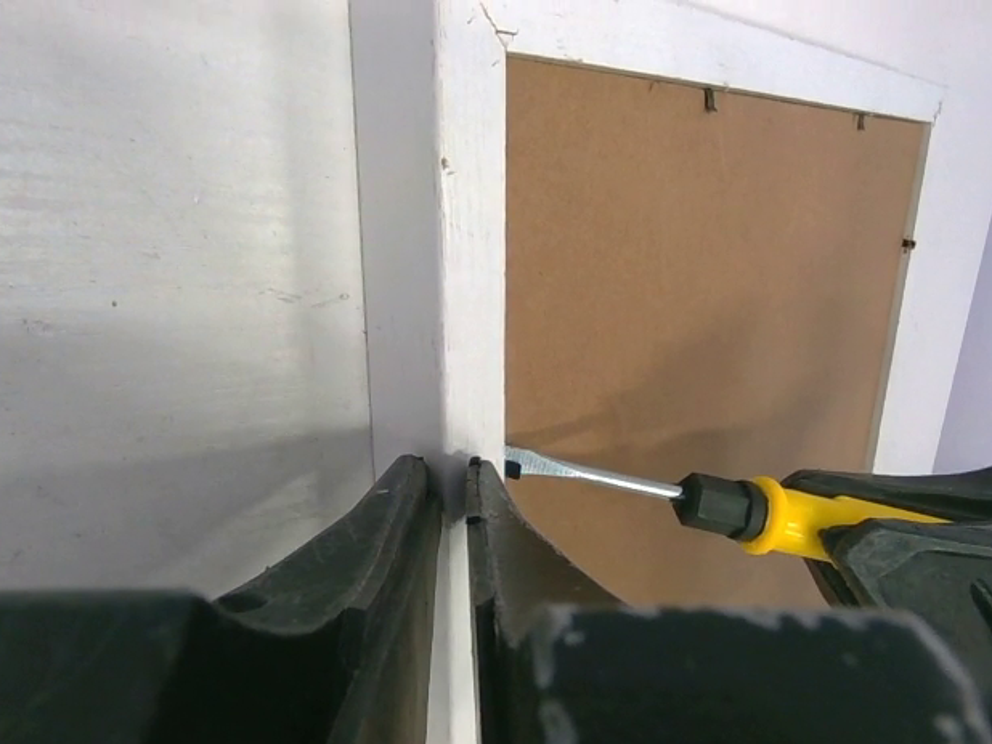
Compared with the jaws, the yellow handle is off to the right.
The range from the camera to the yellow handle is 17.7 cm.
